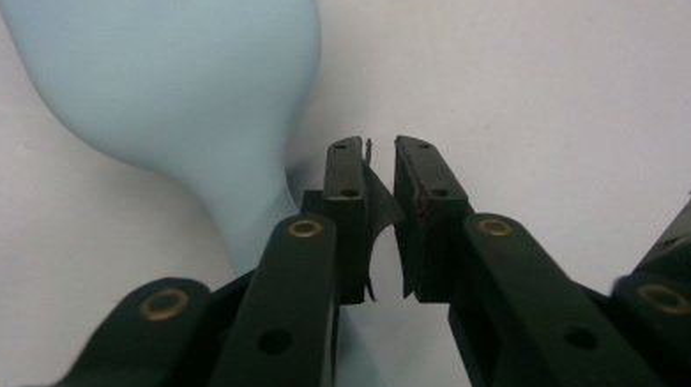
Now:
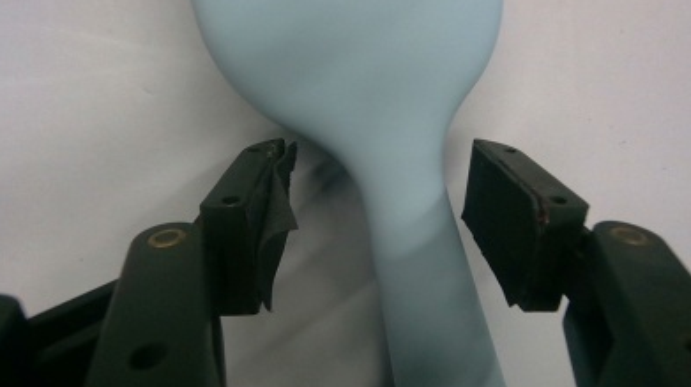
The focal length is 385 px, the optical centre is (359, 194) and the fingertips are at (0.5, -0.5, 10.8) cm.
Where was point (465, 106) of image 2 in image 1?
[322, 117]
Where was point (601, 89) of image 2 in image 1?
[460, 80]
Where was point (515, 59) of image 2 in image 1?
[374, 65]
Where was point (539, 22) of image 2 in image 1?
[394, 26]
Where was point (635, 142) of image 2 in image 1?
[498, 125]
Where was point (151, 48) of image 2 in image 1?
[25, 107]
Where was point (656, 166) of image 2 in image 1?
[522, 145]
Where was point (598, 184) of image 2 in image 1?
[467, 171]
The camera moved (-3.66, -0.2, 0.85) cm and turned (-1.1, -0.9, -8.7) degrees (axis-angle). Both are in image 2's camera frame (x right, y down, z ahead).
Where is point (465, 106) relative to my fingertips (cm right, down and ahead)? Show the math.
In image 1: (322, 117)
Lens distortion: small
Without the rotation = (322, 117) rotated by (1.1, 0.9, 8.7) degrees = (341, 105)
Parallax in x = 341 - 465 = -124 px
Pixels from centre = 341 - 359 = -18 px
Depth = (focal length × move right - pixels from centre × move ahead) / parallax = (385 × (-3.66) - (-18) × 0.85) / (-124) = (-1409.1 - (-15.3)) / (-124) = -1393.8 / (-124) = 11.2 cm
Right of the camera = (x - centre x) × depth / focal length = (465 - 359) × 11.2 / 385 = 3.1 cm
Down from the camera = (y - centre y) × depth / focal length = (106 - 194) × 11.2 / 385 = -2.6 cm
Offset = (right, down, depth) - fingertips = (3.1, -2.6, 11.2) - (0.5, -0.5, 10.8) = (2.6, -2.1, 0.4) cm
Is that point where the fingertips would close? no
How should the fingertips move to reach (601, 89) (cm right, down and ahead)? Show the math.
In image 1: (460, 80)
Lens distortion: small
Without the rotation = (460, 80) rotated by (1.1, 0.9, 8.7) degrees = (484, 89)
Parallax in x = 484 - 601 = -117 px
Pixels from centre = 484 - 359 = 125 px
Depth = (focal length × move right - pixels from centre × move ahead) / parallax = (385 × (-3.66) - 125 × 0.85) / (-117) = (-1409.1 - 106.25) / (-117) = -1515.35 / (-117) = 13.0 cm
Right of the camera = (x - centre x) × depth / focal length = (601 - 359) × 13.0 / 385 = 8.2 cm
Down from the camera = (y - centre y) × depth / focal length = (89 - 194) × 13.0 / 385 = -3.5 cm
Offset = (right, down, depth) - fingertips = (8.2, -3.5, 13.0) - (0.5, -0.5, 10.8) = (7.7, -3.0, 2.2) cm
Is that point where the fingertips would close? no
